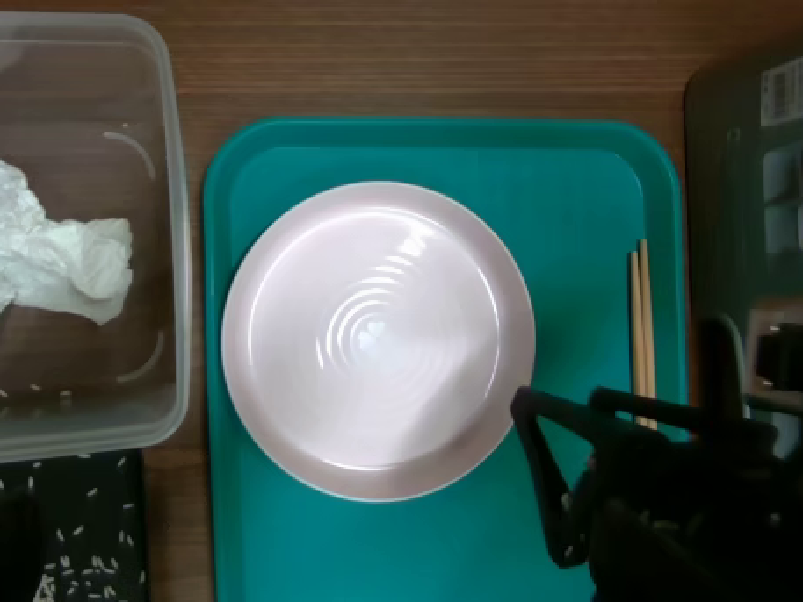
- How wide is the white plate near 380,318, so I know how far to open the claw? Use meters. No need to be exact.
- 0.19 meters.
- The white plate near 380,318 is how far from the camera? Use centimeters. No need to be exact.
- 35 centimeters.
